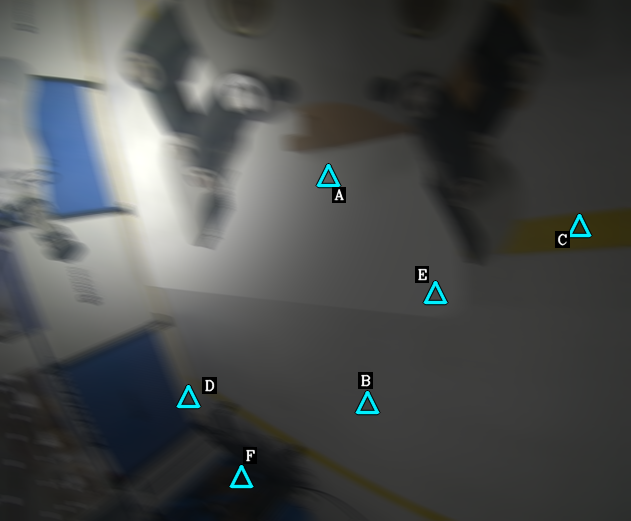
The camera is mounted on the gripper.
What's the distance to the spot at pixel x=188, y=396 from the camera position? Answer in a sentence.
It's about 3130mm away.
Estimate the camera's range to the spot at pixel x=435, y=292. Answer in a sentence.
Its depth is about 233mm.
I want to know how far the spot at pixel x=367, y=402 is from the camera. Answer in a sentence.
It's 1225mm away.
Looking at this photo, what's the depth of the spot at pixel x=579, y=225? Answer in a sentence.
It's 591mm away.
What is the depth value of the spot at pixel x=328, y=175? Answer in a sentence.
The camera is 272mm from the spot at pixel x=328, y=175.
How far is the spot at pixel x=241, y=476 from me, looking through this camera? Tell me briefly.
Depth: 2105mm.
